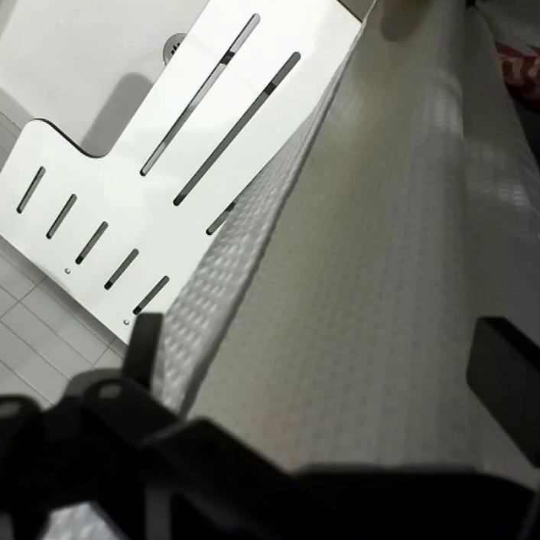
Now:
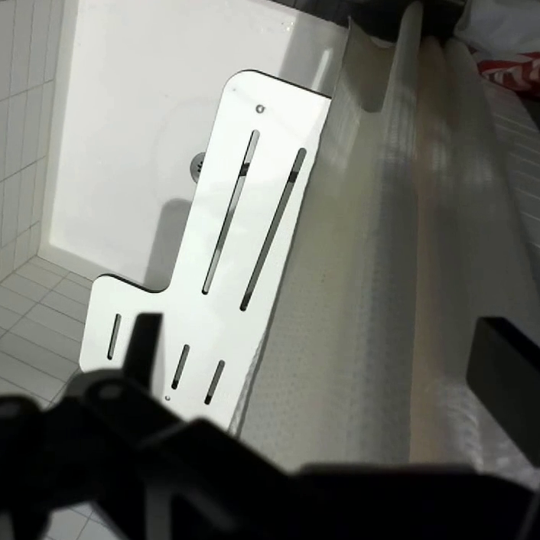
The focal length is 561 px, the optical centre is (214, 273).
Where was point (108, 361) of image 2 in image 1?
[18, 215]
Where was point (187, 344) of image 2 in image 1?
[105, 222]
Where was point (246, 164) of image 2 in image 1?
[232, 52]
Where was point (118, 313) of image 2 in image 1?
[42, 167]
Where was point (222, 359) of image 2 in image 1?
[136, 249]
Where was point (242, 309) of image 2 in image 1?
[174, 203]
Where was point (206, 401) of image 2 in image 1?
[107, 286]
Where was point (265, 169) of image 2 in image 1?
[250, 62]
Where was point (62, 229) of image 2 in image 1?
[3, 64]
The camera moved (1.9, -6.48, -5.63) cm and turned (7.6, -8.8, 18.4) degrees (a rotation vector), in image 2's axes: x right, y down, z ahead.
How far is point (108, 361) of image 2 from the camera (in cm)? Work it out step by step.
Match in image 1: (18, 215)
Lens distortion: small
With the camera's turn undone = (18, 215) rotated by (-7.6, 8.8, -18.4) degrees = (113, 338)
Disparity in y = 338 - 361 = -23 px
Pixels from centre = 338 - 273 = 65 px
Depth = (focal length * move down - pixels from centre * move ahead) / disparity = (561 * (-6.48) - 65 * (-5.63)) / (-23) = (-3635.28 - (-365.95)) / (-23) = -3269.33 / (-23) = 142.1 cm
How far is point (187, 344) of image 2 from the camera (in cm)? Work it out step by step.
Match in image 1: (105, 222)
Lens distortion: small
With the camera's turn undone = (105, 222) rotated by (-7.6, 8.8, -18.4) degrees = (193, 318)
Disparity in y = 318 - 344 = -26 px
Pixels from centre = 318 - 273 = 45 px
Depth = (focal length * move down - pixels from centre * move ahead) / disparity = (561 * (-6.48) - 45 * (-5.63)) / (-26) = (-3635.28 - (-253.35)) / (-26) = -3381.93 / (-26) = 130.1 cm
